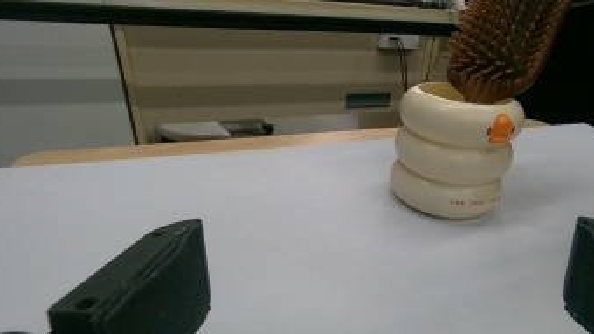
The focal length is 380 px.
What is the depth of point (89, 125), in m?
1.22
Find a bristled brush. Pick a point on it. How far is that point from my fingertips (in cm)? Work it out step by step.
Where the fingertips would meet: at (377, 235), depth ≈ 11.4 cm
Bristled brush: at (502, 41), depth ≈ 30.3 cm
Forward = object depth − fingertip depth = 30.3 − 11.4 = 18.9 cm
Right of the fingertips ≈ 11.7 cm
Down from the fingertips ≈ -14.3 cm
Total distance = √(forward² + right² + down²) = √(18.9² + 11.7² + (-14.3)²) = 26.4 cm
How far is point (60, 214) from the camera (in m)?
0.29
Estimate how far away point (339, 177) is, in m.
0.39
